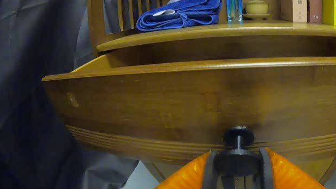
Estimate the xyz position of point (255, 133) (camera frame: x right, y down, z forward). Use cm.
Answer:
(7.7, 4.2, 14.6)

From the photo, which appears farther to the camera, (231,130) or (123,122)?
(123,122)

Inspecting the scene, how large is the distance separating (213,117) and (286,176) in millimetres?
85

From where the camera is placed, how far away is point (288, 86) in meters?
0.117

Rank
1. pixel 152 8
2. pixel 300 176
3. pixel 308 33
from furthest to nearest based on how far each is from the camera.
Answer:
pixel 152 8 → pixel 308 33 → pixel 300 176

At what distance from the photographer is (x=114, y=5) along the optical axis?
0.400 meters

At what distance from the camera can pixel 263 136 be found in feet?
0.477

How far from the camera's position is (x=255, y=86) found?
0.417 feet

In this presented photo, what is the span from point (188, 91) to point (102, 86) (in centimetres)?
9.4

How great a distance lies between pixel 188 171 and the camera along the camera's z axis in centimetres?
12.0

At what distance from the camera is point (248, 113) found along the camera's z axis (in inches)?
5.50

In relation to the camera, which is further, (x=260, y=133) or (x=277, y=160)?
(x=260, y=133)

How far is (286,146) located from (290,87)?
7.3cm

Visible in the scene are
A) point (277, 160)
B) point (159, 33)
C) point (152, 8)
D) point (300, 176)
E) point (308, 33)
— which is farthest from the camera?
point (152, 8)

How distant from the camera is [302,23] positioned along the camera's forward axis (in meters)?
0.261

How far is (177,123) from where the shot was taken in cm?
17.0

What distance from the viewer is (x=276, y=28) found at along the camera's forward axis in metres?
0.202

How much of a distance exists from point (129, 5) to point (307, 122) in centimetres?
47.9

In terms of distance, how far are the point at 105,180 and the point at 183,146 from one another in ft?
3.560

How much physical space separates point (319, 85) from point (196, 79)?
0.104 meters

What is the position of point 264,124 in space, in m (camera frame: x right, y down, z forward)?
(0.084, 0.032, 0.139)

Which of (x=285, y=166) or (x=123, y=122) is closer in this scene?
(x=285, y=166)

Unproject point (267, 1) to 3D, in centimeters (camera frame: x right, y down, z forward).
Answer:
(30.0, -36.3, 44.7)
